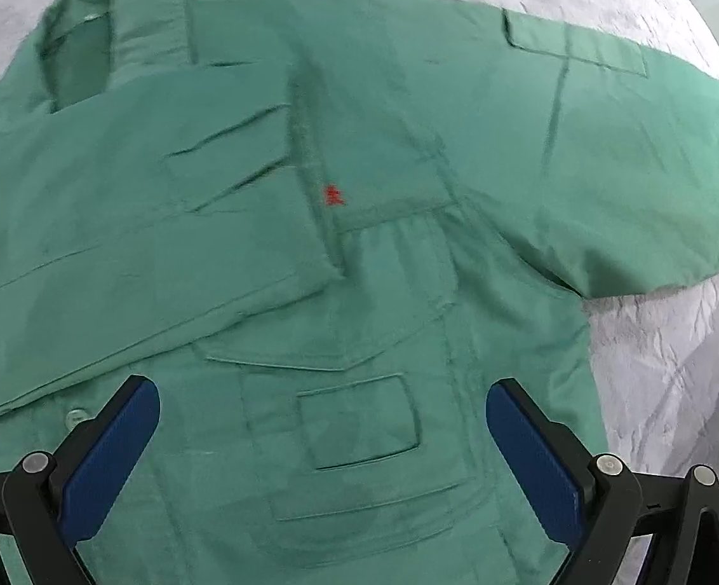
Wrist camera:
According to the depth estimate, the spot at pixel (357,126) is 169 mm from the camera.
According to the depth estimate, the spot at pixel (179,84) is 160 mm from the camera.
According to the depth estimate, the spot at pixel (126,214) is 154 mm from the camera.
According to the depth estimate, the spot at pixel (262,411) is 156 mm from the camera.
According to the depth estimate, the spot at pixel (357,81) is 171 mm from the camera.
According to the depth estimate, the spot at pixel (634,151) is 176 mm from the camera.
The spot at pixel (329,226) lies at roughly 164 mm from the camera.
